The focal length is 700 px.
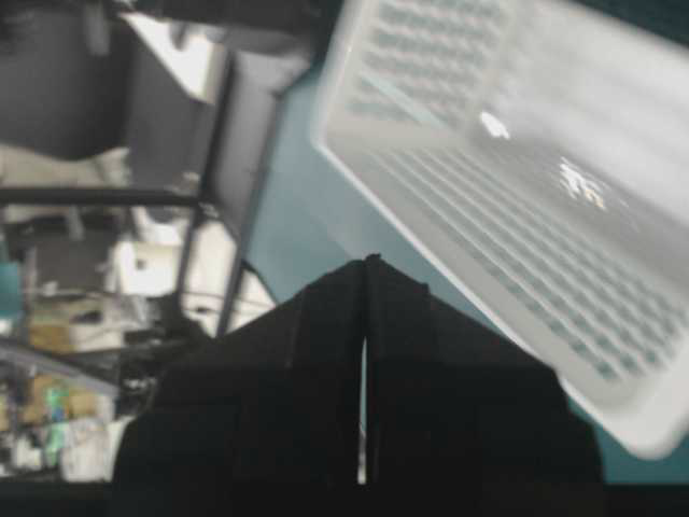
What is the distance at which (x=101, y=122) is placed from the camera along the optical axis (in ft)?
6.422

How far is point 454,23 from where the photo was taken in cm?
42.3

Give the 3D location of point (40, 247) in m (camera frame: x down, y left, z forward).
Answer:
(-0.101, 1.417, 3.266)

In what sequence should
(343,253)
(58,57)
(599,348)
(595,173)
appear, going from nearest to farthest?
(599,348), (595,173), (343,253), (58,57)

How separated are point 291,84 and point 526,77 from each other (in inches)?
12.32

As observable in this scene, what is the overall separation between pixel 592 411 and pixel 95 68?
1.859 metres

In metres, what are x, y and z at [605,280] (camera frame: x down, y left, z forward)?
(0.006, -0.137, 0.362)

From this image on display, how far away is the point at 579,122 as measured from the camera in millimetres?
414

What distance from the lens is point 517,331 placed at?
0.304 m

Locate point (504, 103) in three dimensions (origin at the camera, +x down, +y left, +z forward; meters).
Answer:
(-0.110, -0.108, 0.464)

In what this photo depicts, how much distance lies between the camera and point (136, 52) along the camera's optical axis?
1893 mm

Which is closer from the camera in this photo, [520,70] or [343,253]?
[520,70]

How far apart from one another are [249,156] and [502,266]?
0.504 m

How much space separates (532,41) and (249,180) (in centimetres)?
42.8

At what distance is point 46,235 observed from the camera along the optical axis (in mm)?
3262

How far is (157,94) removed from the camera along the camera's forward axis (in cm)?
176.9

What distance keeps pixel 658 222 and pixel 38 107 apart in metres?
1.833

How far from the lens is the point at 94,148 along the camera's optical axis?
1991mm

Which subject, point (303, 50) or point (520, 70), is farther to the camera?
point (303, 50)

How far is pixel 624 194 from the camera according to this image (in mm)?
390

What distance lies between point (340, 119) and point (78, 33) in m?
1.586

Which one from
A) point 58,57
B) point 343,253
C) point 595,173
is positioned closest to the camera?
point 595,173

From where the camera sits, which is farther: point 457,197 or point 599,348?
point 457,197
